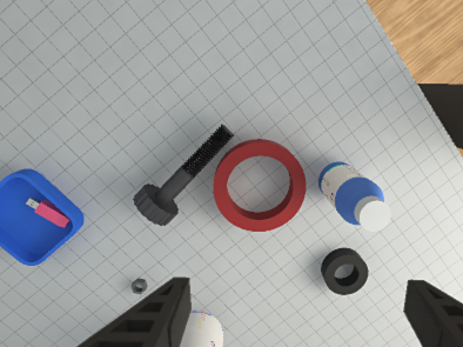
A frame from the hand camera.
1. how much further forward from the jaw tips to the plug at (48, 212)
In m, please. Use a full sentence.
The plug at (48, 212) lies ahead of the gripper tips, along the gripper axis, by 0.248 metres.
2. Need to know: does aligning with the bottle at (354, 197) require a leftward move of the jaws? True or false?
false
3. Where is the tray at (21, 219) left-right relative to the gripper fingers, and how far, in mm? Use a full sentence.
Lining my fingers up with the tray at (21, 219) takes a sideways move of 292 millimetres left.
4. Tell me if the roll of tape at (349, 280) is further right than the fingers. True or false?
true
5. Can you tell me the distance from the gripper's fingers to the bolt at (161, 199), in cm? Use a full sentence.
The bolt at (161, 199) lies roughly 28.2 centimetres from the fingertips.
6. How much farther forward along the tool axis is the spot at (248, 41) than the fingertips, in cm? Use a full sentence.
Along the gripper's pointing direction, the spot at (248, 41) lies ahead of the fingertips by 29.6 centimetres.
